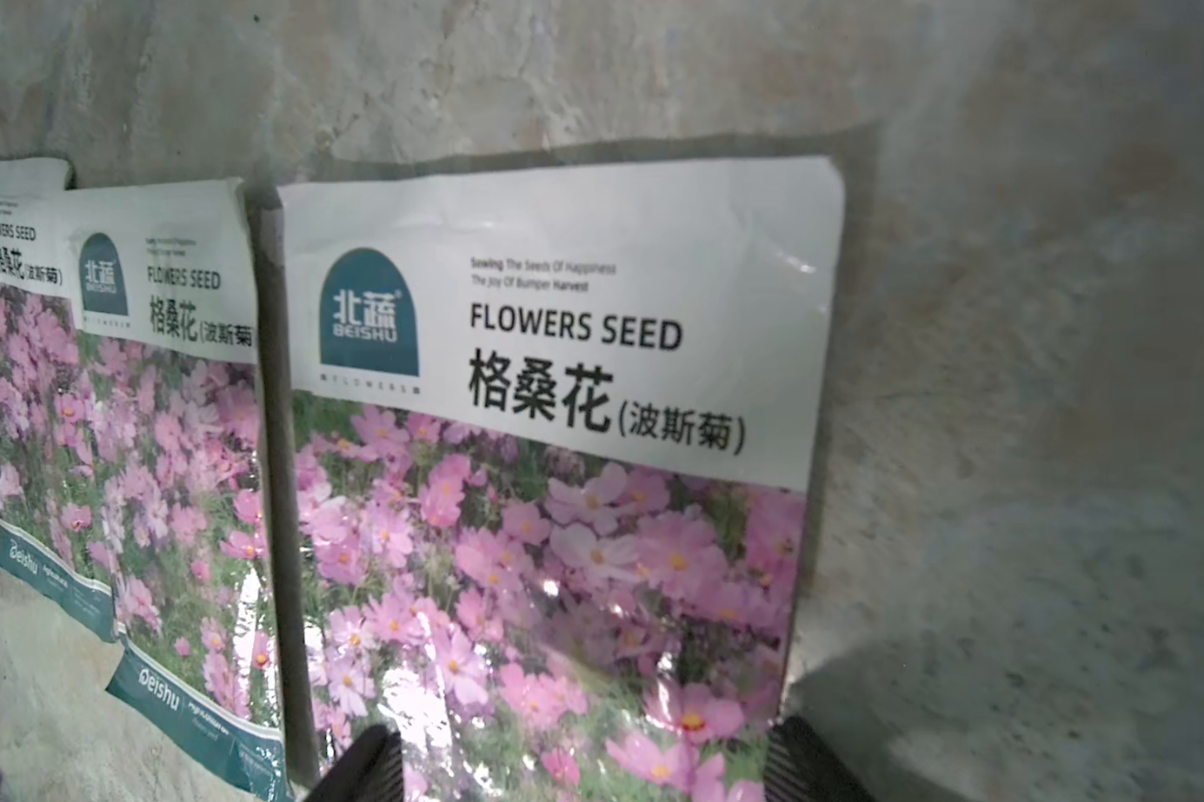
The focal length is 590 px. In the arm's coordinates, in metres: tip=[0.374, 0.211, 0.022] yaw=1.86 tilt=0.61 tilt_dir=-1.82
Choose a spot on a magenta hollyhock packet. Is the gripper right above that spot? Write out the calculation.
Magenta hollyhock packet: pixel (558, 336)
Spot straight below the gripper: (615, 704)
Offset right in the picture ~ -0.013 m
Offset up in the picture ~ 0.062 m
Picture right, in the arm's axes = (cos(yaw), sin(yaw)) = (cos(1.86), sin(1.86)) = (-0.285, 0.958)
Picture up, in the arm's axes = (-sin(yaw), cos(yaw)) = (-0.958, -0.285)
Move = offset right * picture right + offset up * picture up = -0.013 * (-0.285, 0.958) + 0.062 * (-0.958, -0.285) = (-0.056, -0.030) m
Goal = tip + move = (0.374, 0.211) + (-0.056, -0.030) = (0.318, 0.181) m
Distance to move = sqrt((-0.056)**2 + (-0.030)**2) = 0.064 m
Lined up (within 0.02 m)? 0.064 >= 0.02, so no
